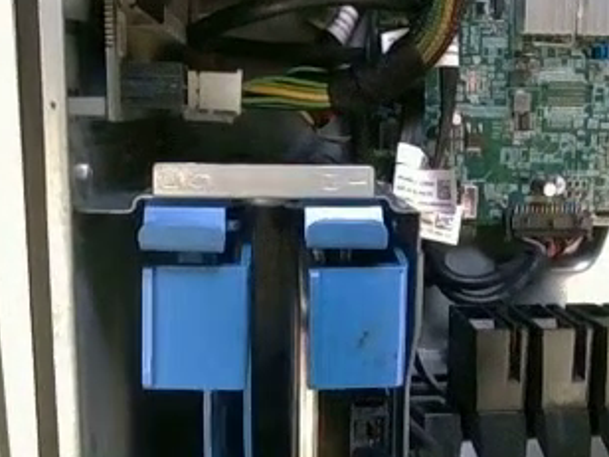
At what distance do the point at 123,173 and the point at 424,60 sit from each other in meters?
0.10

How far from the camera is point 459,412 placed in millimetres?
243

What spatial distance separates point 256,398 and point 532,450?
0.296 feet

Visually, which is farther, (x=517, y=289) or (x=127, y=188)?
(x=517, y=289)

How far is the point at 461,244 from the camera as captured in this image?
308 millimetres

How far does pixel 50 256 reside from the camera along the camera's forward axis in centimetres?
14.4

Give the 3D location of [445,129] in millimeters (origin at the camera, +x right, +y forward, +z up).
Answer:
(44, 241, 31)

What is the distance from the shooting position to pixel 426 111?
246 millimetres

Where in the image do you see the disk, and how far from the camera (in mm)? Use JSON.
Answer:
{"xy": [356, 321], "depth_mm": 164}

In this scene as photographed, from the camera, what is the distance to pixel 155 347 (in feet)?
0.53

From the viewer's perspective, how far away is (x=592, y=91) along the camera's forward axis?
29.7 cm

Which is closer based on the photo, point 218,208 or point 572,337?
point 218,208

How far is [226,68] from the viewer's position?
21.6cm

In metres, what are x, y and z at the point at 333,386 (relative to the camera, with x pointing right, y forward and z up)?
(0.006, 0.166, -0.034)

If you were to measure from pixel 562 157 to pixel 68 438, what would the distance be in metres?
0.22

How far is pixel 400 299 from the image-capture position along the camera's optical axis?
0.16 metres

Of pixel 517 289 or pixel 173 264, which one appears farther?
pixel 517 289

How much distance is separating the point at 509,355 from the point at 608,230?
0.11 metres
